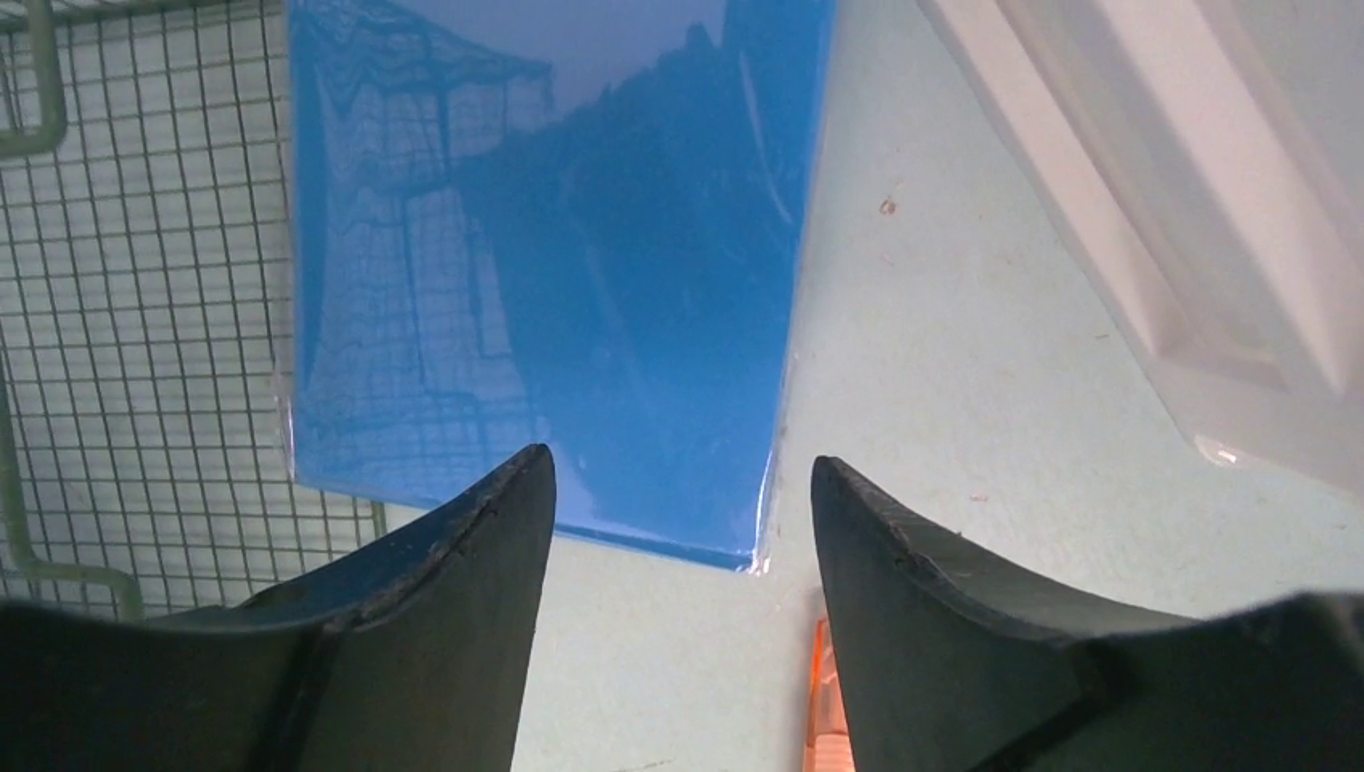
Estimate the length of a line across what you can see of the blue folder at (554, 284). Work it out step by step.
Real size ~ 15.8 cm
Edge pixels: (296, 284), (793, 284)
Apparent size = 793 - 296 = 497 px
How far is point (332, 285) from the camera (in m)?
0.220
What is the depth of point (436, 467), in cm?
22.5
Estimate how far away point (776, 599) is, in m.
0.215
